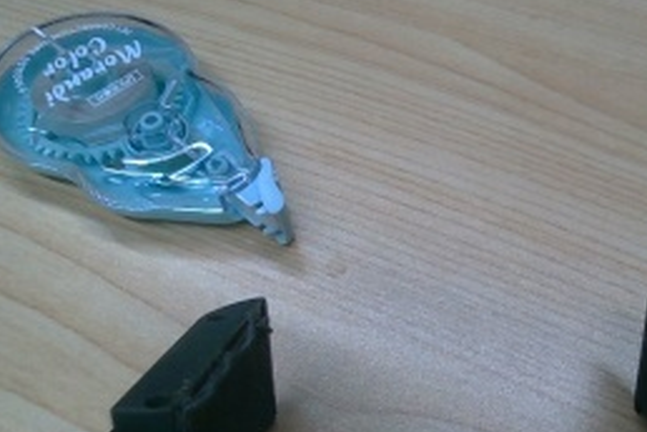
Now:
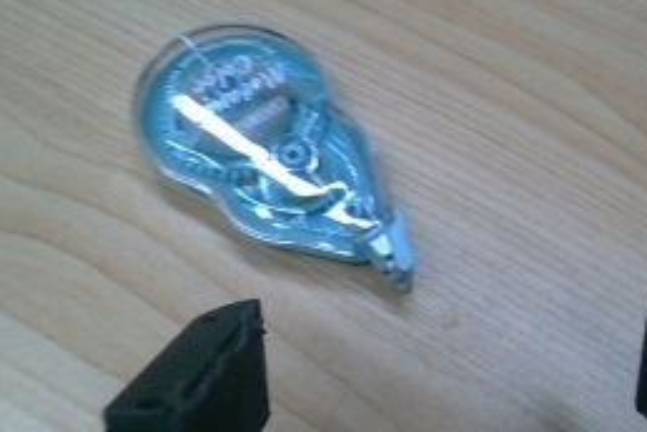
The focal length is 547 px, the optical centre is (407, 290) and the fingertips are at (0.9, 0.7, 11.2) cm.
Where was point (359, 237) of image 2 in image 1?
[225, 190]
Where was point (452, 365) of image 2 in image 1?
[342, 311]
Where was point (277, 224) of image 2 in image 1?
[143, 195]
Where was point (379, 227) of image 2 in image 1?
[246, 177]
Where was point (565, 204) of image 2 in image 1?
[449, 145]
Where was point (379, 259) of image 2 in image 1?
[250, 211]
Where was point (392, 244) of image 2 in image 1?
[260, 191]
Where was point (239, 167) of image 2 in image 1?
[101, 146]
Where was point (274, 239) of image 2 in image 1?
[141, 210]
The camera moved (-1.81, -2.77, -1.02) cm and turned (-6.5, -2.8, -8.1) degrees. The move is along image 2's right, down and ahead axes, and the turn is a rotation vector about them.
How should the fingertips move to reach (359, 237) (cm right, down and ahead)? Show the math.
In image 1: (225, 190)
Lens distortion: small
With the camera's turn undone = (225, 190) rotated by (6.5, 2.8, 8.1) degrees = (270, 103)
Shift in y = 103 - 237 = -134 px
Pixels from centre = 103 - 290 = -187 px
Depth = (focal length × move down - pixels from centre × move ahead) / shift = (547 × (-2.77) - (-187) × (-1.02)) / (-134) = (-1515.19 - 190.74) / (-134) = -1705.93 / (-134) = 12.7 cm
Right of the camera = (x - centre x) × depth / focal length = (359 - 407) × 12.7 / 547 = -1.1 cm
Down from the camera = (y - centre y) × depth / focal length = (237 - 290) × 12.7 / 547 = -1.2 cm
Offset = (right, down, depth) - fingertips = (-1.1, -1.2, 12.7) - (0.9, 0.7, 11.2) = (-2.0, -1.9, 1.5) cm
Between the fingers? no
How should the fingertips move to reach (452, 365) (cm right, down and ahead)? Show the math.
In image 1: (342, 311)
Lens distortion: small
With the camera's turn undone = (342, 311) rotated by (6.5, 2.8, 8.1) degrees = (371, 242)
Shift in y = 242 - 365 = -123 px
Pixels from centre = 242 - 290 = -48 px
Depth = (focal length × move down - pixels from centre × move ahead) / shift = (547 × (-2.77) - (-48) × (-1.02)) / (-123) = (-1515.19 - 48.96) / (-123) = -1564.15 / (-123) = 12.7 cm
Right of the camera = (x - centre x) × depth / focal length = (452 - 407) × 12.7 / 547 = 1.0 cm
Down from the camera = (y - centre y) × depth / focal length = (365 - 290) × 12.7 / 547 = 1.7 cm
Offset = (right, down, depth) - fingertips = (1.0, 1.7, 12.7) - (0.9, 0.7, 11.2) = (0.1, 1.0, 1.5) cm
Between the fingers? maybe
